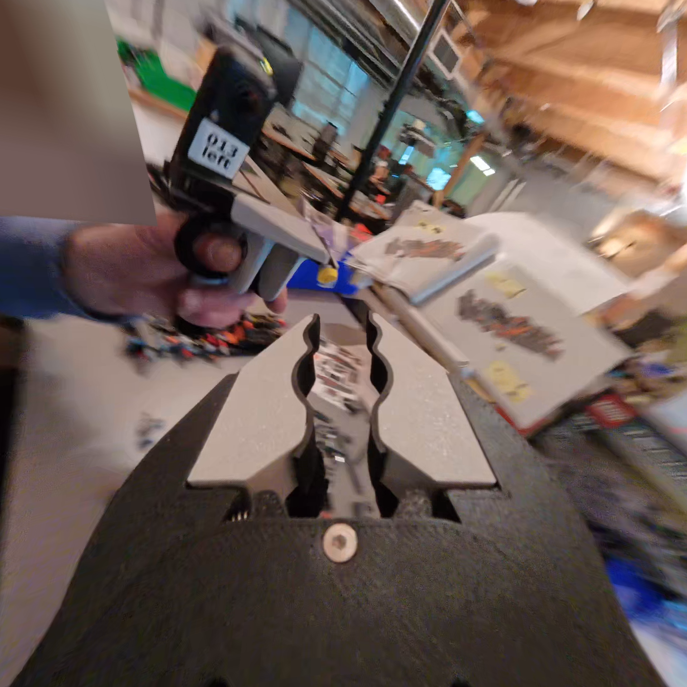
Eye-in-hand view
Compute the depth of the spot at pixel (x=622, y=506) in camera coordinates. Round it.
42 cm
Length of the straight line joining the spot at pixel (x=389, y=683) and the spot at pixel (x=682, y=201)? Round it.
735 cm
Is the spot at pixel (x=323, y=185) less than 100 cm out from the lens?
no
